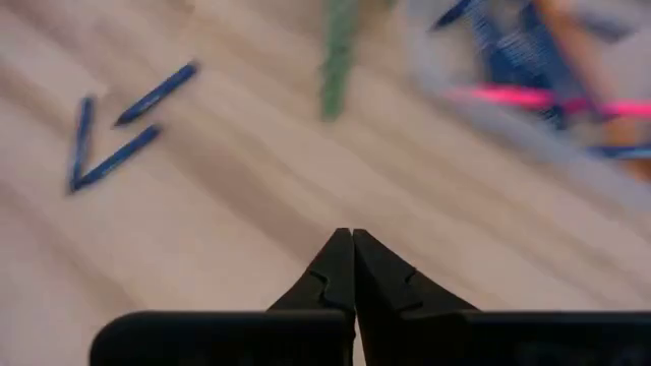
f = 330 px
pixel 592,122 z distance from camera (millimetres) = 211
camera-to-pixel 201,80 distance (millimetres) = 269
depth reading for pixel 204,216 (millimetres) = 257
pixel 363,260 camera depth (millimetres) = 83
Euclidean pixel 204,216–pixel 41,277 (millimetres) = 161
